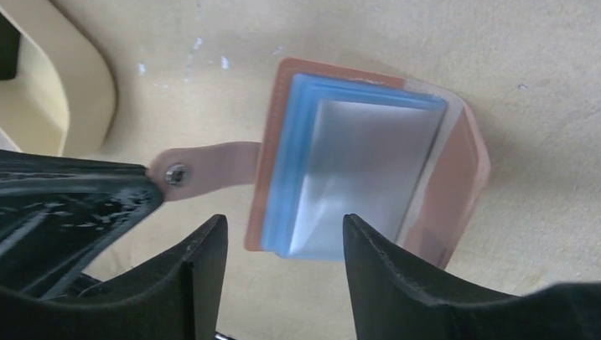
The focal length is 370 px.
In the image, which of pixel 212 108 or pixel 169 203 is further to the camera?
pixel 169 203

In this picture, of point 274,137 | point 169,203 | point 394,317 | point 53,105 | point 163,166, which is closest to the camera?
point 394,317

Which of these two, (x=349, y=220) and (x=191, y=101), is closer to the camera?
(x=349, y=220)

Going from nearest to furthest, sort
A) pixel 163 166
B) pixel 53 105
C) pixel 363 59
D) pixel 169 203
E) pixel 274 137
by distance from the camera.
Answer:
pixel 163 166 → pixel 274 137 → pixel 363 59 → pixel 169 203 → pixel 53 105

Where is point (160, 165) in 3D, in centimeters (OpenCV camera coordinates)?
(-5.1, -0.2, 13.1)

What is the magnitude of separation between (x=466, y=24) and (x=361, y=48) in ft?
0.151

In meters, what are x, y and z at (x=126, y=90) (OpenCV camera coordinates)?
(-0.127, -0.057, 0.261)

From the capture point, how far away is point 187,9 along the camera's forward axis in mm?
215

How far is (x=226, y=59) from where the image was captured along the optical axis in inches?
8.45

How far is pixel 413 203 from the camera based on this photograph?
0.185m

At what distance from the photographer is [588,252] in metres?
0.165

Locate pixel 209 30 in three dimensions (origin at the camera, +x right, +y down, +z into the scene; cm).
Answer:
(-5.4, -8.1, 21.3)

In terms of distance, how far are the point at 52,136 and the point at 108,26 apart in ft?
0.401

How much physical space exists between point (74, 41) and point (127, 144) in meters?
0.080

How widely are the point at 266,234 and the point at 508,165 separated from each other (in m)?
0.116

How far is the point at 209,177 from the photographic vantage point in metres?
0.151

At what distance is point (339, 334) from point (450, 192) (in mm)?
142

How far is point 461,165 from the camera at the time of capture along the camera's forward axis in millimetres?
161

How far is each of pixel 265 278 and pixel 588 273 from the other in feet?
0.616

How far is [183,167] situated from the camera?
13.9 cm

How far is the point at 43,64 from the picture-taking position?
0.293 meters

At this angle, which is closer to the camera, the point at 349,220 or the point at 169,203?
the point at 349,220

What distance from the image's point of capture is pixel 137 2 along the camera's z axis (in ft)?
0.751
